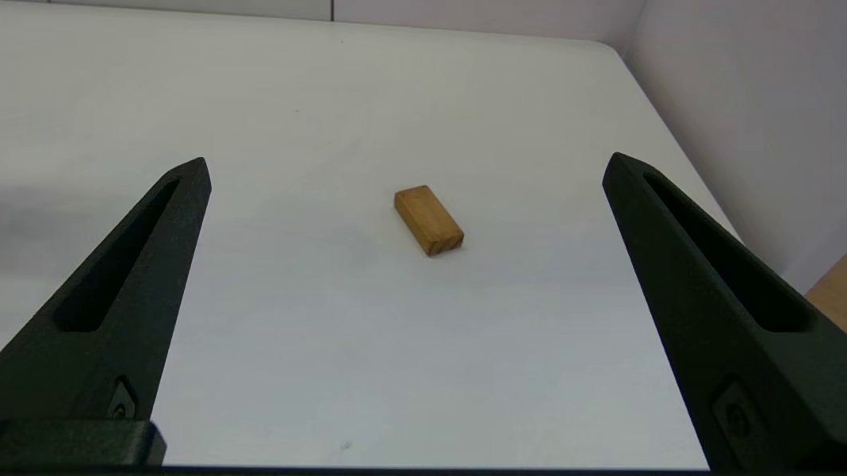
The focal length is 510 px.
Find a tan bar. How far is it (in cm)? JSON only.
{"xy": [428, 220], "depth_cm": 36.9}
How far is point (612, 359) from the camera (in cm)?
30.2
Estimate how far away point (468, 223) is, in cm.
38.9
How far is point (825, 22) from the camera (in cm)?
35.7
